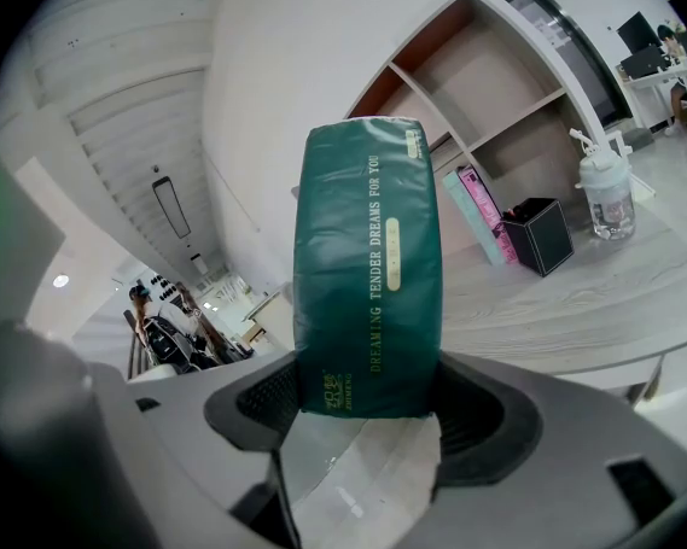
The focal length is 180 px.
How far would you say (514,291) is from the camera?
0.268 metres

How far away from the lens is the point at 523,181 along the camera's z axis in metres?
0.315

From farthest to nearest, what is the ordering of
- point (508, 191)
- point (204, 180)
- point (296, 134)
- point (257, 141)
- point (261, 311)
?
1. point (204, 180)
2. point (261, 311)
3. point (257, 141)
4. point (296, 134)
5. point (508, 191)

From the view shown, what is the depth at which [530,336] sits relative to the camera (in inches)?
7.34

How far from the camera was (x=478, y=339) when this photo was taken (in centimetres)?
26.5

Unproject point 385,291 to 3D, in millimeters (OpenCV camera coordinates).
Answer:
(20, 8, 86)

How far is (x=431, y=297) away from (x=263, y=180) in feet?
4.436

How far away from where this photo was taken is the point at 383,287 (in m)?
0.087

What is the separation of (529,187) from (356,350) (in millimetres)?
597

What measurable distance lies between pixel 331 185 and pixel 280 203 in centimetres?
120.4

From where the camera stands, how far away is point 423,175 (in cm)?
8.6

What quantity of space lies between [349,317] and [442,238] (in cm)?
63.8

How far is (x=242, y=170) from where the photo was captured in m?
1.240

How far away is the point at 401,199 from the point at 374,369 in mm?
89

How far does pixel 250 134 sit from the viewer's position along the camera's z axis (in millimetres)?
917

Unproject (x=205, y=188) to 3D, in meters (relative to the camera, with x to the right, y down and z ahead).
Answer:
(-2.020, -1.195, 2.202)

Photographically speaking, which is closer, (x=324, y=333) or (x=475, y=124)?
(x=324, y=333)

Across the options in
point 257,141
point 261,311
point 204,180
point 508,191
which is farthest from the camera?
point 204,180

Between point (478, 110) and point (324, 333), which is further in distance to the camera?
point (478, 110)

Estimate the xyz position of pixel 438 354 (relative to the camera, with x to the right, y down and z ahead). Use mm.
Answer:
(48, 42, 83)

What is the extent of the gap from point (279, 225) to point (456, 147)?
1.244m

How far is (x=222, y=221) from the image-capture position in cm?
246.8

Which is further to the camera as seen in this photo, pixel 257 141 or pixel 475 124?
pixel 257 141
